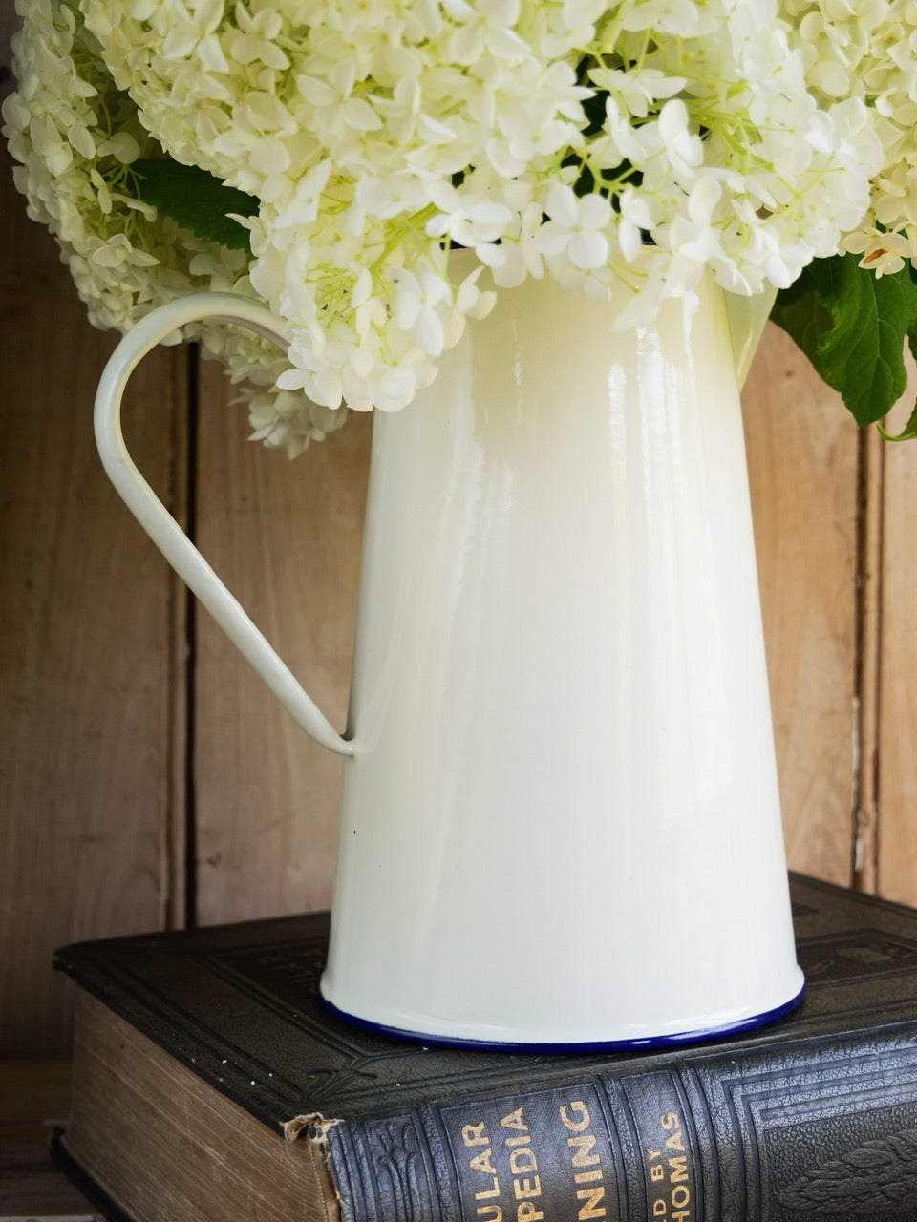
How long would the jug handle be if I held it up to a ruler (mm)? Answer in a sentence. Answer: That's around 134 mm.
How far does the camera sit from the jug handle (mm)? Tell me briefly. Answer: Roughly 558 mm.
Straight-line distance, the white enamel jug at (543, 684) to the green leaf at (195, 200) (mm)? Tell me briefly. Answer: Just about 181 mm.
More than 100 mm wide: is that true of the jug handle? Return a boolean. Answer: false
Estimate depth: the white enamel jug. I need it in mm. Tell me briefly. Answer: Depth: 555 mm.
